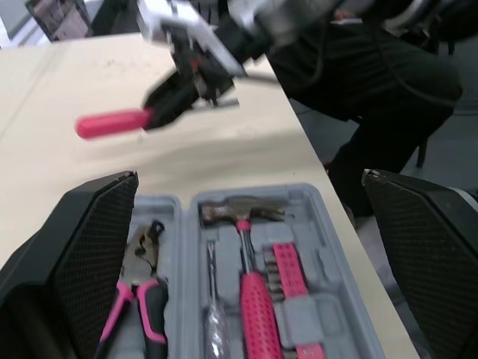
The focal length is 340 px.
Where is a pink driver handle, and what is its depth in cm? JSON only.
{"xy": [257, 311], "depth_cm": 23.2}
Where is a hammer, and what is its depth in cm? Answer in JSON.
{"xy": [263, 345], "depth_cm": 21.5}
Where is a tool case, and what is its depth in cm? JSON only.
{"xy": [326, 318], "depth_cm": 23.6}
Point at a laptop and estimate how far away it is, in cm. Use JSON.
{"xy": [54, 9], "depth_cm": 106.2}
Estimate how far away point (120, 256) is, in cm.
8.7
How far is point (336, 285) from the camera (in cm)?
25.1
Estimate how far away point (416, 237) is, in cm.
7.6
